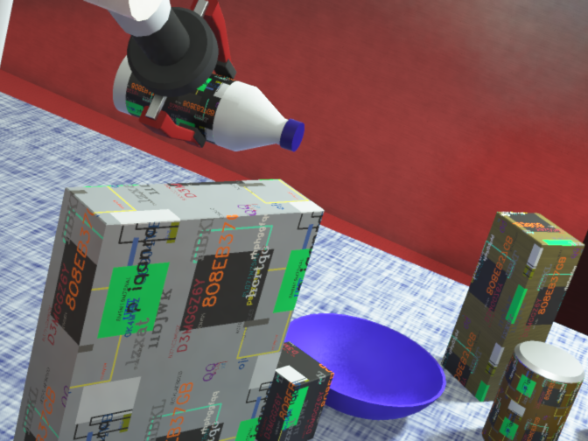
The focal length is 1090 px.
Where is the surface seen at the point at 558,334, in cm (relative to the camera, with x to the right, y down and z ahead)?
(34.8, 15.0, 143.4)

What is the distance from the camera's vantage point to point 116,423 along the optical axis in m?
0.805

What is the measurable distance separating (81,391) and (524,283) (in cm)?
55.5

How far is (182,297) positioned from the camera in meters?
0.787

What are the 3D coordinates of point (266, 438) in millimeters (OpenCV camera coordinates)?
(-26, 203, 1016)

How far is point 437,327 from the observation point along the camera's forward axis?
1.355 metres

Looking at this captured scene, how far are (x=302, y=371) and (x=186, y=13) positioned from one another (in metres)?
0.342

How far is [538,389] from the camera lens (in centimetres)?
107.4

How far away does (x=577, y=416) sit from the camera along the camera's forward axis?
1.239 metres

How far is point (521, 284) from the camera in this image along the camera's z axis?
3.805 feet

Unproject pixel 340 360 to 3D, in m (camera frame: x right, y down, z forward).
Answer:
(0.051, 0.153, 1.194)

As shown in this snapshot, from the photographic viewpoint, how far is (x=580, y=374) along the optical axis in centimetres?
108.5

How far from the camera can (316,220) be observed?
0.840 metres

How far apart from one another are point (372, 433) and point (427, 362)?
0.400ft

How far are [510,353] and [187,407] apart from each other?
18.58 inches

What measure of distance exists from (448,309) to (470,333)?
0.190 metres

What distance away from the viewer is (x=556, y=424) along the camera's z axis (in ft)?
3.581
